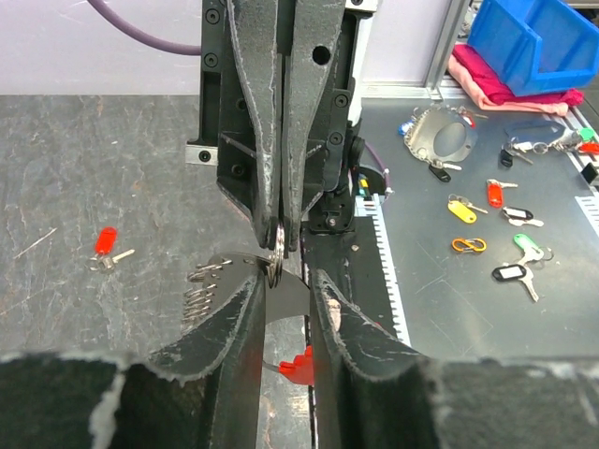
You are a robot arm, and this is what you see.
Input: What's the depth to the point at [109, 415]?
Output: 3.0 cm
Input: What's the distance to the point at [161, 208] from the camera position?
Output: 63.3 cm
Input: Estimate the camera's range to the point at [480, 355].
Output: 50.7 cm
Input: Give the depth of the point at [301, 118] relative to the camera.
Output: 15.1 cm
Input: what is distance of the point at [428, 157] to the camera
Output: 72.7 cm
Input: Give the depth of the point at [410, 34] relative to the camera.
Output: 79.5 cm
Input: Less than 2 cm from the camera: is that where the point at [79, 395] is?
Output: no
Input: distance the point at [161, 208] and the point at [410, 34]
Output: 58.0 cm
